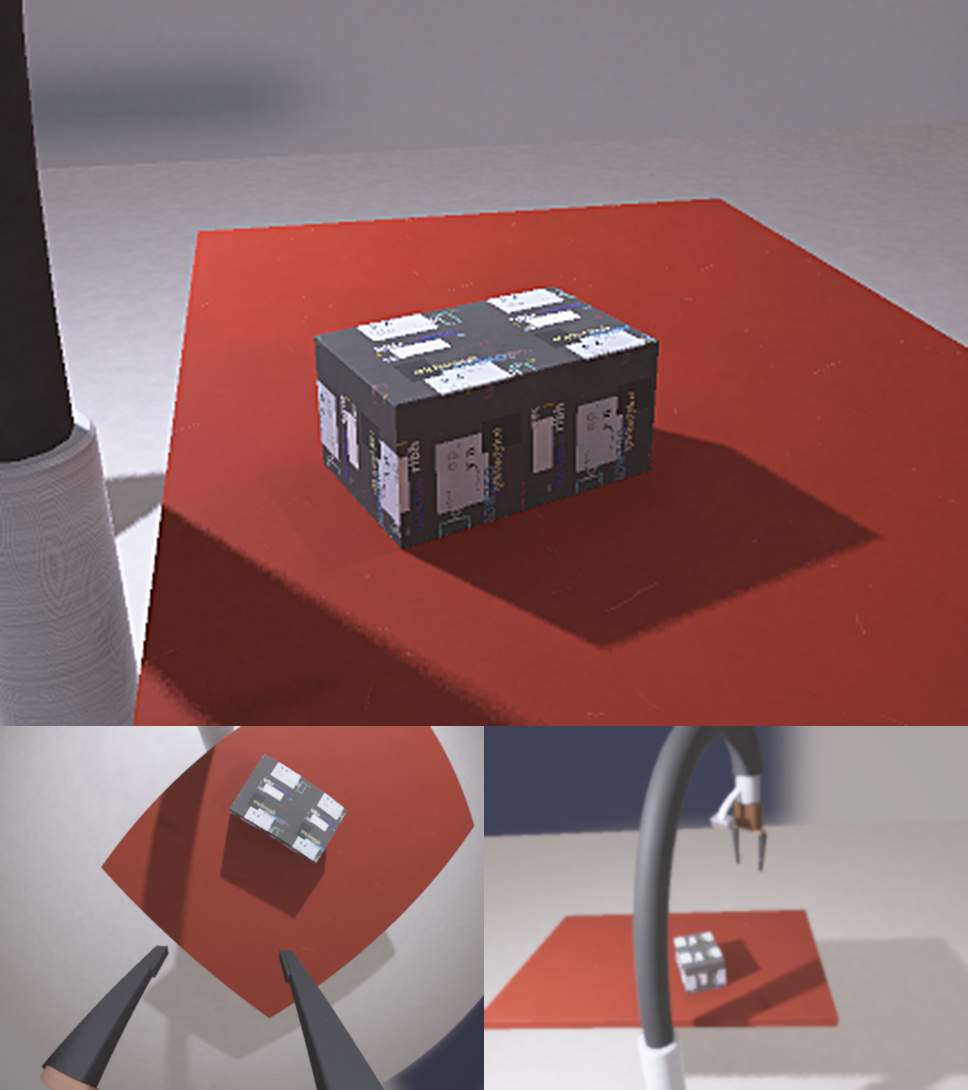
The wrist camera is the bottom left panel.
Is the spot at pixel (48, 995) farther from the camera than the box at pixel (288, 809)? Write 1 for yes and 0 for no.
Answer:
1
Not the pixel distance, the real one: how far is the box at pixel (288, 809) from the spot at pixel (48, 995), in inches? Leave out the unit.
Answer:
102.5
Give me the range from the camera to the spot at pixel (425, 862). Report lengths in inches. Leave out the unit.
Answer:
16.7
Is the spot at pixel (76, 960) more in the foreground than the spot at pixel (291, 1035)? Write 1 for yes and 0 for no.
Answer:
1
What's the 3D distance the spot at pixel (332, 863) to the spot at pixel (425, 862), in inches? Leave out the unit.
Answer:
11.5
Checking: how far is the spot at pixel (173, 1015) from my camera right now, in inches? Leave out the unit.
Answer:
61.4
